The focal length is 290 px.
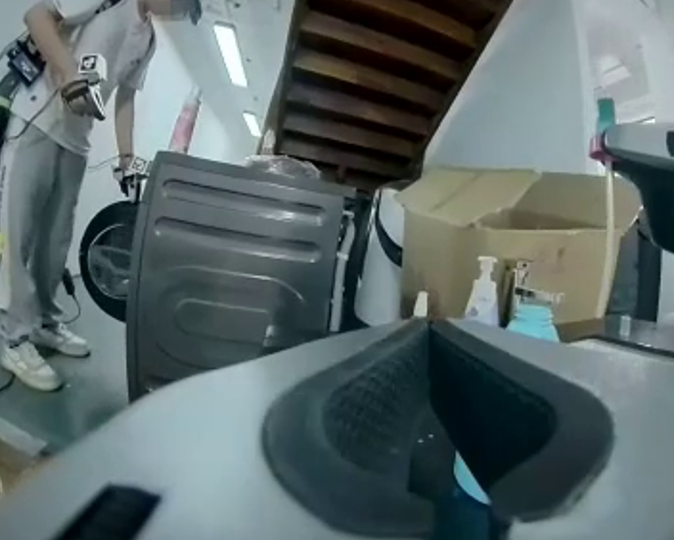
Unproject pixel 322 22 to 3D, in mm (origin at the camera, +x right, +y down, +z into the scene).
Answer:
(-186, -1486, 1392)

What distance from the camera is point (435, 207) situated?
788mm

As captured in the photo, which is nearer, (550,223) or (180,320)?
(180,320)

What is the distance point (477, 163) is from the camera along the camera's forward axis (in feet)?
5.246

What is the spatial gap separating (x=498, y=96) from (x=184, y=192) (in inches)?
67.86

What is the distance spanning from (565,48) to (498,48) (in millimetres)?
640

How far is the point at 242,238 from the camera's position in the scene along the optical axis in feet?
2.368

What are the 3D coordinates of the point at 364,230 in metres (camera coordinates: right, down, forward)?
(0.163, -0.233, 1.759)

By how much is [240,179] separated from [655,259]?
2075 mm

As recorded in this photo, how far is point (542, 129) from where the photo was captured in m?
1.039

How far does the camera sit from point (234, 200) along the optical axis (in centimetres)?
70.5

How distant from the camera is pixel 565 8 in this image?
74.3 centimetres

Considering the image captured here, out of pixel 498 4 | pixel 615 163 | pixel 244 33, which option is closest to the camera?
pixel 615 163

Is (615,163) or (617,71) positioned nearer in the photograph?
(615,163)

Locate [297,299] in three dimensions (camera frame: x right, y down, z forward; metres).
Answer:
(-0.097, 0.074, 0.762)

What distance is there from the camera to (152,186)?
2.214 feet

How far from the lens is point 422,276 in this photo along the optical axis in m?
0.842

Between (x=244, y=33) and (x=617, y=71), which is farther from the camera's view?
(x=244, y=33)

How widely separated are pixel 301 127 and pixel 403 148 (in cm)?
86.5

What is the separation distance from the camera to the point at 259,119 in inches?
143.12

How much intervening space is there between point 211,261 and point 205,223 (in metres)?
0.091

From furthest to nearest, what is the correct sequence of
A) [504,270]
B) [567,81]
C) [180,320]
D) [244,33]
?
[244,33], [567,81], [180,320], [504,270]

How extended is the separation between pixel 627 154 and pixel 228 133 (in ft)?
15.287
